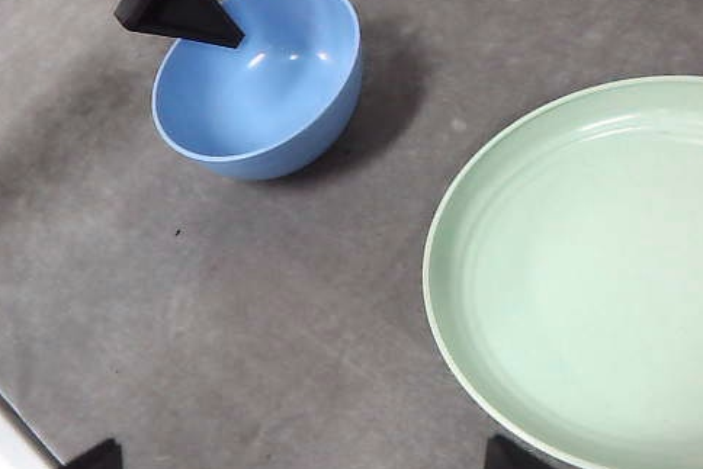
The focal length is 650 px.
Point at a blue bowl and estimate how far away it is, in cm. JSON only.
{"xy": [254, 111], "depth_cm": 44.8}
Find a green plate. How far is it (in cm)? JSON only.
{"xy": [590, 253], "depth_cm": 32.6}
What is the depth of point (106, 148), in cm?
49.1
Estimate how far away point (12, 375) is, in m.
0.429
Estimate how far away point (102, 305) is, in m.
0.427
